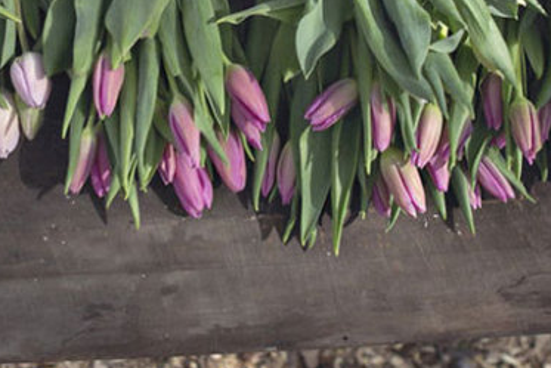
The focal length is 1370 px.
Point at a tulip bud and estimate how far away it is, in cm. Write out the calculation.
Location: (248, 105)
Endpoints: (237, 65), (259, 147)
Size in the image = √((259 - 237)² + (147 - 65)²) = 85 px
Actual size ≈ 7.3 cm
Distance from the camera = focal length × actual size / size in the image = 1370 × 7.3 / 85 = 117.7 cm
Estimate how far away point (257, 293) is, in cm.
129.5
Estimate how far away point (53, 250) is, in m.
1.289
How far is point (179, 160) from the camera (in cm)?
121.2
